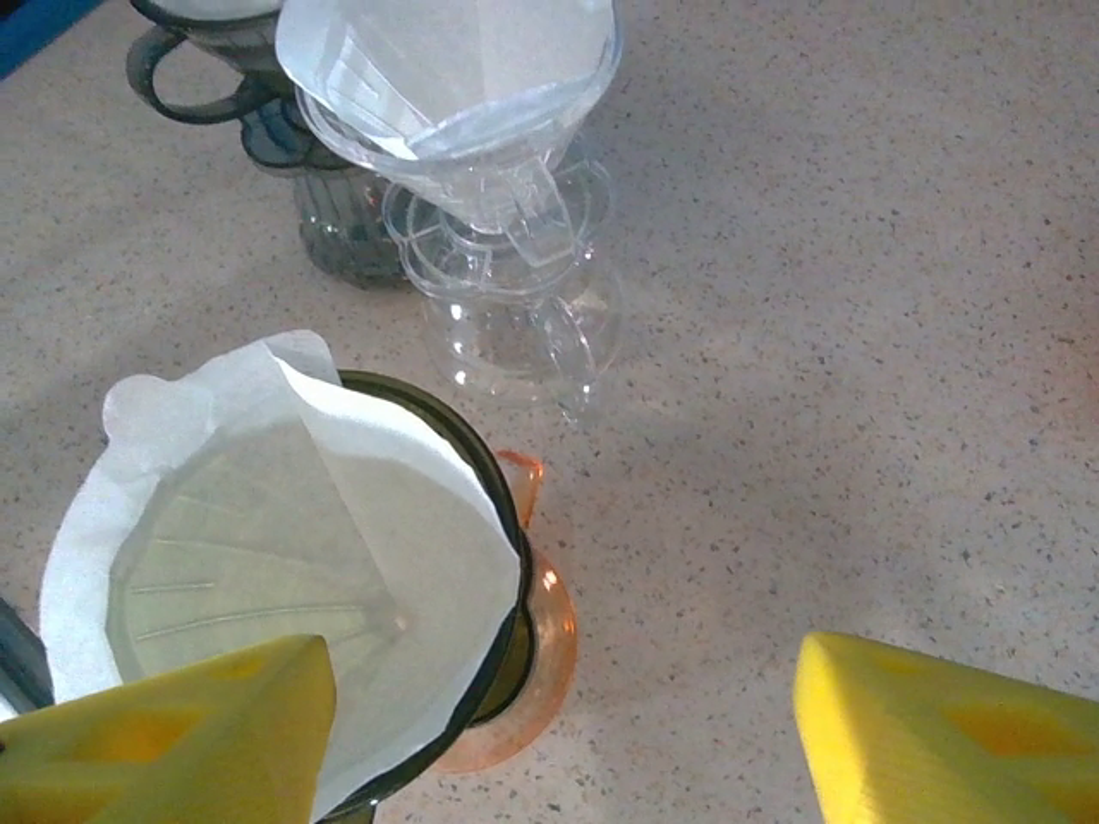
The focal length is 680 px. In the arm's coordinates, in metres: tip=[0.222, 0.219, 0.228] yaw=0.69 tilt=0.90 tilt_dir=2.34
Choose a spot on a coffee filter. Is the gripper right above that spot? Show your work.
Coffee filter: pixel (261, 502)
Going straight down, the gripper lands at: (609, 714)
Error right in the picture ≈ -0.091 m
Error up in the picture ≈ 0.052 m
Picture right, in the arm's axes = (cos(yaw), sin(yaw)) = (cos(0.69), sin(0.69)) = (0.771, 0.637)
Picture up, in the arm's axes = (-sin(yaw), cos(yaw)) = (-0.637, 0.771)
Move = error right × picture right + error up × picture up = -0.091 × (0.771, 0.637) + 0.052 × (-0.637, 0.771) = (-0.103, -0.018) m
Target = tip + move = (0.222, 0.219) + (-0.103, -0.018) = (0.119, 0.201) m
Distance to move = √((-0.103)² + (-0.018)²) = 0.105 m
Lined up (within 0.02 m)? 0.105 ≥ 0.02, so no
